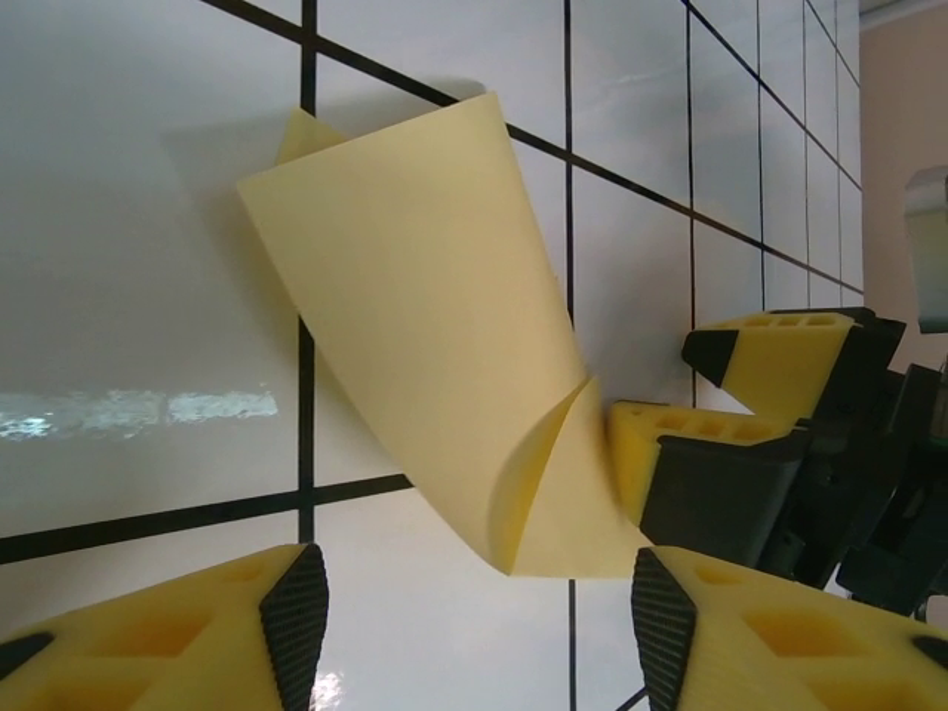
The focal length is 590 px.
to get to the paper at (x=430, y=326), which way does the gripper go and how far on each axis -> Left by 1 centimetre, up by 1 centimetre, forward by 7 centimetres.
